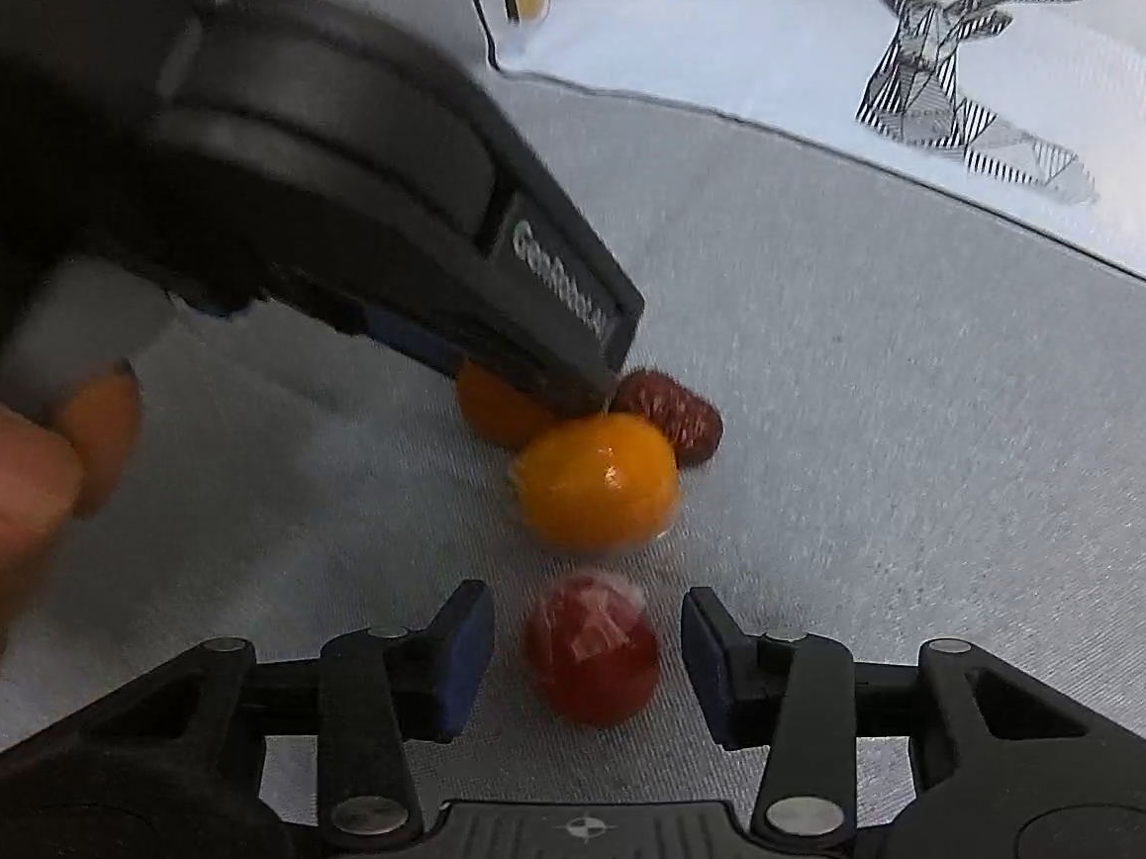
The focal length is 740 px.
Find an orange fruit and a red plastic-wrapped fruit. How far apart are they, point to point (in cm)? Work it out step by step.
Orange fruit: pixel (598, 480), depth: about 17.7 cm
Red plastic-wrapped fruit: pixel (593, 654), depth: about 15.3 cm
Offset in the image plane: about 3.6 cm
Depth offset = 17.7 - 15.3 = 2.4 cm
Straight-line distance = sqrt(offset in the image plane^2 + depth offset^2) = sqrt(3.6^2 + 2.4^2) = 4.3 cm
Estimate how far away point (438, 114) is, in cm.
7.2
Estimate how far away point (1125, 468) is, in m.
0.199
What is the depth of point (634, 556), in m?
0.194
